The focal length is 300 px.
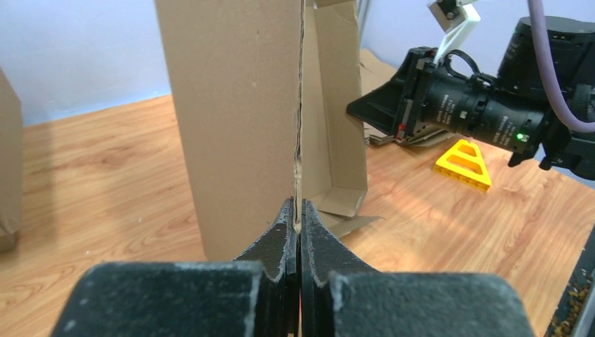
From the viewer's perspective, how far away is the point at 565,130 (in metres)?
0.265

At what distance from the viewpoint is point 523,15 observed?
59.0 cm

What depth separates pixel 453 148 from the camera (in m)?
0.582

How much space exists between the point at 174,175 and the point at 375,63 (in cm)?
64.8

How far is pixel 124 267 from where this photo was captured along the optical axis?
34 mm

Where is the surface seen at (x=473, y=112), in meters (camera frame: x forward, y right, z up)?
(0.298, 0.169, 0.058)

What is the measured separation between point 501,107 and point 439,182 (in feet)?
0.834

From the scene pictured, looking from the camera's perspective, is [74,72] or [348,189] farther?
[74,72]

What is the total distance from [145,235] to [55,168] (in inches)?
7.73

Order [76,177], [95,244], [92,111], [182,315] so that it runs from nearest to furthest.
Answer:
1. [182,315]
2. [95,244]
3. [76,177]
4. [92,111]

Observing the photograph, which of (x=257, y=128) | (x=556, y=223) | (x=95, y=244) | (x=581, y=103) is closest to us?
(x=257, y=128)

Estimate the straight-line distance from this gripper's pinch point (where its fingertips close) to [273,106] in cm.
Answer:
7.6

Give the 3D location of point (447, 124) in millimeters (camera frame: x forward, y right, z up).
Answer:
(318, 152, 49)

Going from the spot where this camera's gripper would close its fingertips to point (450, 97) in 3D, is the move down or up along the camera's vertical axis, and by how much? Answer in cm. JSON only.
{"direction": "up", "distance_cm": 9.2}

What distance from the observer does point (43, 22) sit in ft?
1.474

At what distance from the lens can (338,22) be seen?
37.4 centimetres

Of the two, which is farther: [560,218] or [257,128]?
[560,218]

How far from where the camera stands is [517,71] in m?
0.263

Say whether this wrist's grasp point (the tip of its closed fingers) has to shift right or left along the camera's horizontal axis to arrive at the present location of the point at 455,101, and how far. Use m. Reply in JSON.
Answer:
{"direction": "right", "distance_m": 0.154}

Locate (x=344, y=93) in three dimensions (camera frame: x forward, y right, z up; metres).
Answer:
(0.407, 0.055, 0.104)

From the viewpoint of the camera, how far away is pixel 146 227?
380mm

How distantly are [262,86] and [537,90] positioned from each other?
24.3 cm

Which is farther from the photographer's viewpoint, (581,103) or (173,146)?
(173,146)

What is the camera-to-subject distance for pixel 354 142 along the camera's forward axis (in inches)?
16.86

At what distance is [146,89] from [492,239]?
66.9 centimetres

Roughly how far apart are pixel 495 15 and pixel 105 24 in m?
0.745

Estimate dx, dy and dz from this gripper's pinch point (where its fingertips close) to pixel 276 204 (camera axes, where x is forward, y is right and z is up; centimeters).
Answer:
(8.2, -1.9, -0.8)
